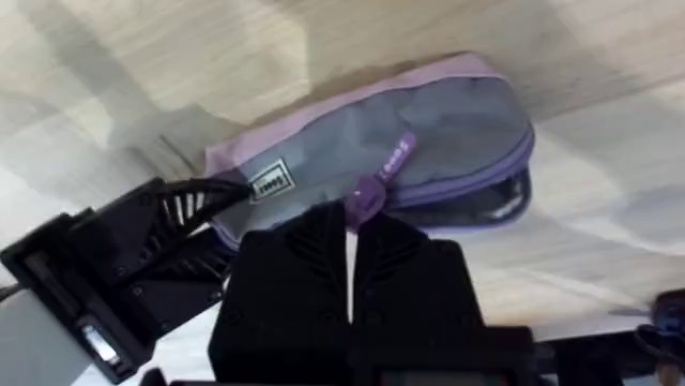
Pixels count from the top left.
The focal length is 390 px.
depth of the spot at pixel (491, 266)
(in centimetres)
approx. 39.3 centimetres

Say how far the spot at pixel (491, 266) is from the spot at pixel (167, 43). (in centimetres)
approx. 34.3 centimetres

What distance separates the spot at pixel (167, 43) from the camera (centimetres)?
approx. 25.4 centimetres

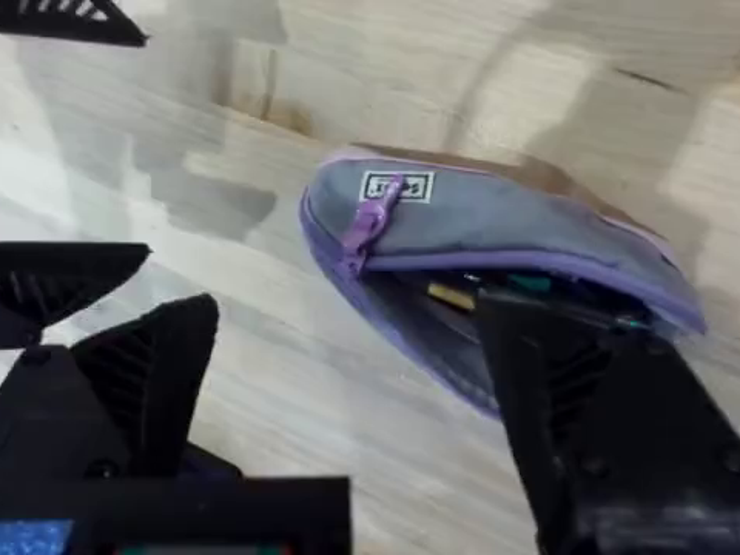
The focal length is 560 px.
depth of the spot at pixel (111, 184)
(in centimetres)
approx. 43.2 centimetres

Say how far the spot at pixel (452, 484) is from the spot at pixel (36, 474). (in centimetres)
approx. 35.5 centimetres

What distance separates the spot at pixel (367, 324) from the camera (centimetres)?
approx. 40.0 centimetres

